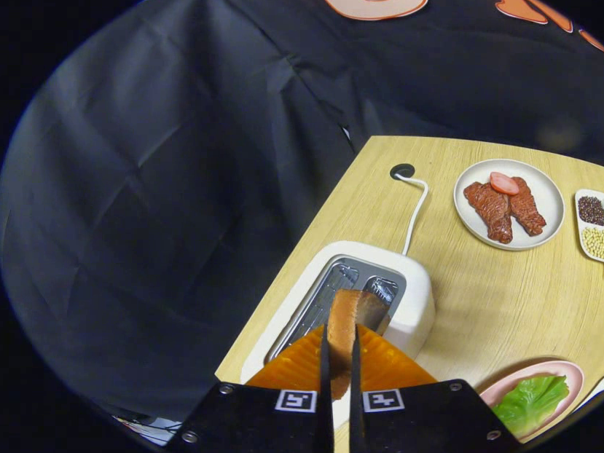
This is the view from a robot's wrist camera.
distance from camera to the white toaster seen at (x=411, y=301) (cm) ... 16
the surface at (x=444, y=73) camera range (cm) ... 41
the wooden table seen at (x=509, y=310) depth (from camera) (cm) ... 21
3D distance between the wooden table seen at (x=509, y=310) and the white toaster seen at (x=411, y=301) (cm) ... 20
